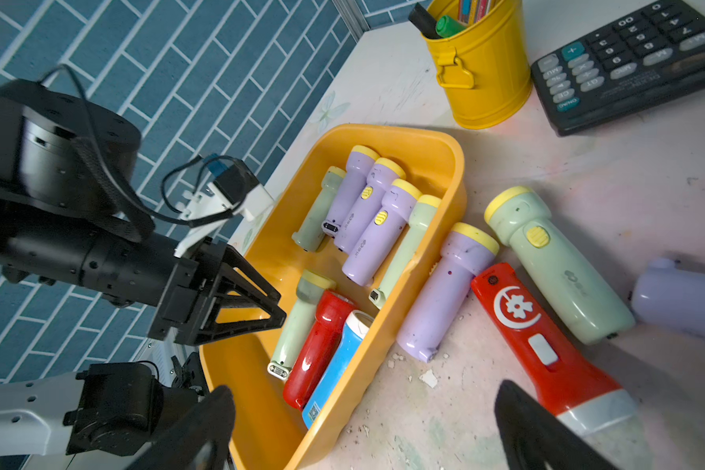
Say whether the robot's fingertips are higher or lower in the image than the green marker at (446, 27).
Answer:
lower
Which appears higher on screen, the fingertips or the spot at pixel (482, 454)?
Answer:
the fingertips
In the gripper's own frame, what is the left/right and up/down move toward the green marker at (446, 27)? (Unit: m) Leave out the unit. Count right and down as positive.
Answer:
[0.079, -0.143]
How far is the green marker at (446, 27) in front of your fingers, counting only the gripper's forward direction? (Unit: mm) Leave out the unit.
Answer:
236
